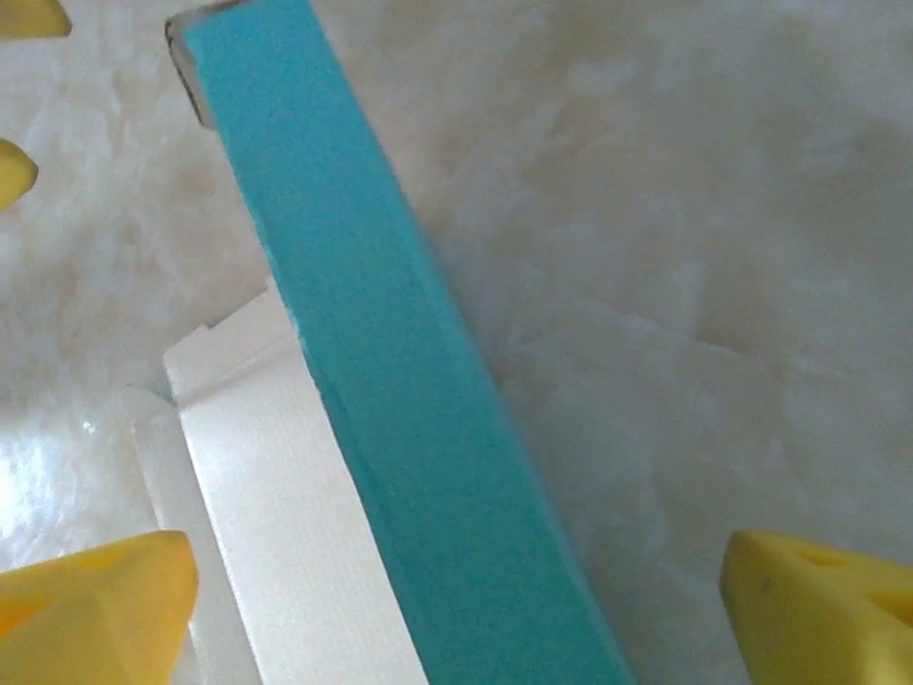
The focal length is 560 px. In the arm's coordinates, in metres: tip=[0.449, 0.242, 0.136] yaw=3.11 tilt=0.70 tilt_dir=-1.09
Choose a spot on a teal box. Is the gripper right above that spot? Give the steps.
Teal box: pixel (500, 607)
Spot straight below the gripper: (460, 560)
Gap right in the image ~ 0.006 m
Gap up in the image ~ -0.006 m
Image right, in the arm's axes = (cos(yaw), sin(yaw)) = (cos(3.11), sin(3.11)) = (-1.000, 0.032)
Image up, in the arm's axes = (-sin(yaw), cos(yaw)) = (-0.032, -1.000)
Move = gap right * image right + gap up * image up = 0.006 * (-1.000, 0.032) + (-0.006) * (-0.032, -1.000) = (-0.006, 0.006) m
Target = tip + move = (0.449, 0.242) + (-0.006, 0.006) = (0.443, 0.248) m
Length of the move = sqrt((-0.006)**2 + 0.006**2) = 0.008 m
Lined up (within 0.02 m)? 0.008 < 0.02, so yes
